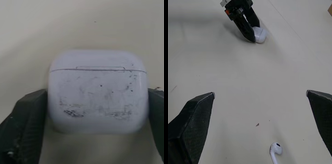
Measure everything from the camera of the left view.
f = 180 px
How wide must the gripper open to fit around the white earbud case at (98, 94)? 48mm.
